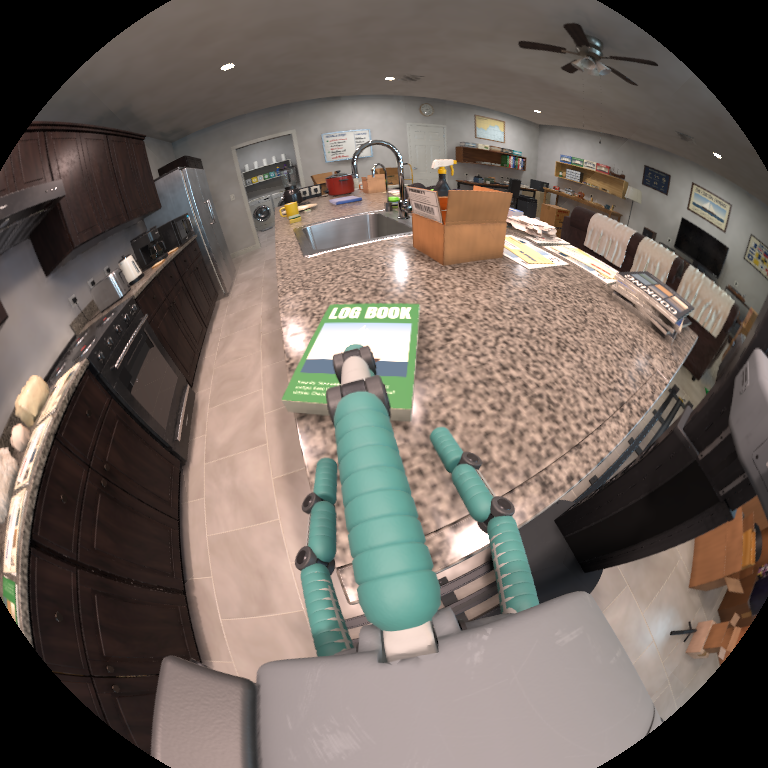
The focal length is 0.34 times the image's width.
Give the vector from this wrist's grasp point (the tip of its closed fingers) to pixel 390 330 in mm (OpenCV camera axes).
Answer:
(15, -110, 212)

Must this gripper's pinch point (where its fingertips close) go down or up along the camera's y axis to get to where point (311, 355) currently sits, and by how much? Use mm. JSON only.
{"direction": "up", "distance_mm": 71}

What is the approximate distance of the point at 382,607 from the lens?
0.034 meters

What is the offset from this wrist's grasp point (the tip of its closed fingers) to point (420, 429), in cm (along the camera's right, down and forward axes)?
(4.7, 2.1, 12.4)

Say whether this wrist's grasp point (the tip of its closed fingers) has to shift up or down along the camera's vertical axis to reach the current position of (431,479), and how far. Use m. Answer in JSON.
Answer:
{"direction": "down", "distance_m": 0.066}

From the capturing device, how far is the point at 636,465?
0.389 meters

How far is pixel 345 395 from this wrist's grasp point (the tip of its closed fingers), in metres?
0.099

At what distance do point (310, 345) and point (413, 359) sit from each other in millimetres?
154

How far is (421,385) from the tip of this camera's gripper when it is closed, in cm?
17.9

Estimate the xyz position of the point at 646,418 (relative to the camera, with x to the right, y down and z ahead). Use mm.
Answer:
(1810, 238, 1171)

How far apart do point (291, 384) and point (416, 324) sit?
0.202 m

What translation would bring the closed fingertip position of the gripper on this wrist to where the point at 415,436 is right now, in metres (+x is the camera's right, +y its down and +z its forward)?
(0.040, 0.028, 0.118)

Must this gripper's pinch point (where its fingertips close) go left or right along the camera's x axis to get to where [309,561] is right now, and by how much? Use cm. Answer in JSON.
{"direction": "left", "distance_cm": 3.3}

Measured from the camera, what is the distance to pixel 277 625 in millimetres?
717

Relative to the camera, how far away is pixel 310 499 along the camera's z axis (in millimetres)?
151

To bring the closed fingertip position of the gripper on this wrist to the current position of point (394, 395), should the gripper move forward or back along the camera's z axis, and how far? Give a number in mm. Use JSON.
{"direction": "forward", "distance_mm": 129}

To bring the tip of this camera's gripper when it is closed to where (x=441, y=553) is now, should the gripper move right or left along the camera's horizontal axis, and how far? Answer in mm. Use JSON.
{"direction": "right", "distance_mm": 57}

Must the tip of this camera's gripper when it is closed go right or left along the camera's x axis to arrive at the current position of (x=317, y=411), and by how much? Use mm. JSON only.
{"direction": "left", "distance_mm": 77}

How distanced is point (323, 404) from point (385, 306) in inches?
8.45

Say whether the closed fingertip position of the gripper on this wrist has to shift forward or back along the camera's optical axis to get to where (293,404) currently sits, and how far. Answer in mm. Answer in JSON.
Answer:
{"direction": "forward", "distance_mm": 141}
